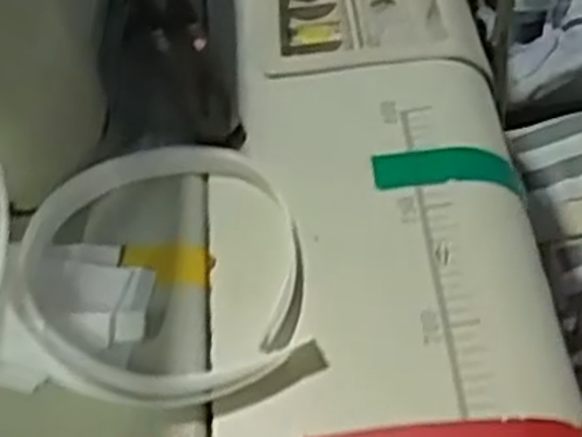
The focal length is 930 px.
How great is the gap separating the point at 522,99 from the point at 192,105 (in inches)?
22.44

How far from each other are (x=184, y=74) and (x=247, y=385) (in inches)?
5.63

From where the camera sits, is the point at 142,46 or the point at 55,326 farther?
the point at 142,46

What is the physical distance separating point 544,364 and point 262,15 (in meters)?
0.20

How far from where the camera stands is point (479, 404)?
27.7 centimetres

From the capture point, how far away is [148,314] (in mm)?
310

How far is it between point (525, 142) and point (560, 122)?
0.04 m

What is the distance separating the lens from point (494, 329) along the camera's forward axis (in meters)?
0.29

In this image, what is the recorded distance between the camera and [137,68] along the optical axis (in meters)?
0.38

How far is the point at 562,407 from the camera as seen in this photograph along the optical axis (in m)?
0.28

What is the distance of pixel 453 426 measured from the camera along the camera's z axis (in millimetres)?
274

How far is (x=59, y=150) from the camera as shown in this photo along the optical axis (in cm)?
34.7

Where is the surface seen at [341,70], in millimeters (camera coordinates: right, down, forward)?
(21, -60, 382)

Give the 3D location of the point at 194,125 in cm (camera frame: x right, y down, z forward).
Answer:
(-3.7, -3.6, 36.4)

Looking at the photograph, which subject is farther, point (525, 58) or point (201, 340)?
point (525, 58)

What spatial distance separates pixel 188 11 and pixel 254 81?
48 mm

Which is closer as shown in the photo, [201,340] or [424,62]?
[201,340]

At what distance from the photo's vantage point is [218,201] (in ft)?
1.15

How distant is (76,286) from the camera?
1.052 ft

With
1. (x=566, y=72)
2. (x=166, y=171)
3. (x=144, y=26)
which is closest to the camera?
(x=166, y=171)

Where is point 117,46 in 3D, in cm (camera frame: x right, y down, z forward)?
(-6.8, -6.8, 37.6)

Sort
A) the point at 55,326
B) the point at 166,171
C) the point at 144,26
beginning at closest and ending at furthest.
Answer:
the point at 55,326
the point at 166,171
the point at 144,26

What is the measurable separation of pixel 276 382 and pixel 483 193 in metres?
0.10
